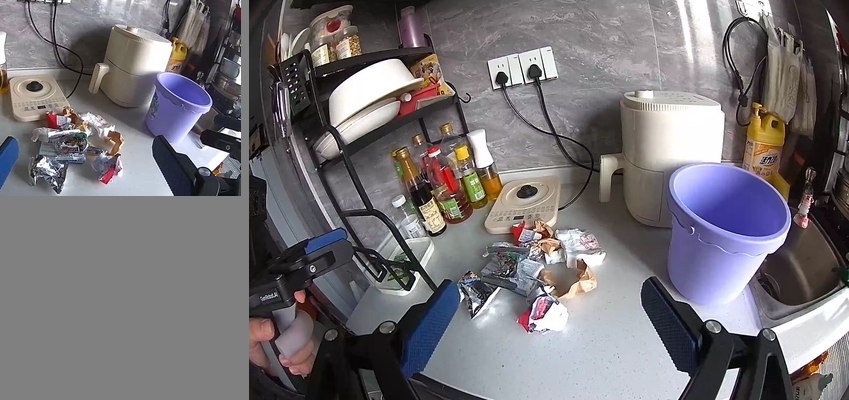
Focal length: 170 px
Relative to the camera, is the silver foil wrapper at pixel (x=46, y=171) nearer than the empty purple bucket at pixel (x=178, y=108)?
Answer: yes
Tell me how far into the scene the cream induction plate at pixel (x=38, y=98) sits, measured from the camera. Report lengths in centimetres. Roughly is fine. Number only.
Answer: 46
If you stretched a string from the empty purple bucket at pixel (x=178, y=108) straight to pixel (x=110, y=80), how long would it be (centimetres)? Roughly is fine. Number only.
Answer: 26
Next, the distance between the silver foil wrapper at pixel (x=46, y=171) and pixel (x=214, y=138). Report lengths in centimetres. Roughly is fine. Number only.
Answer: 28
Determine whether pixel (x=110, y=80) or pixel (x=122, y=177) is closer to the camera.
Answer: pixel (x=122, y=177)
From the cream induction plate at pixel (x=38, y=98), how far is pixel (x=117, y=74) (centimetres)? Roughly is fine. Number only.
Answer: 26
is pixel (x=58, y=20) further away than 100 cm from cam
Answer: no
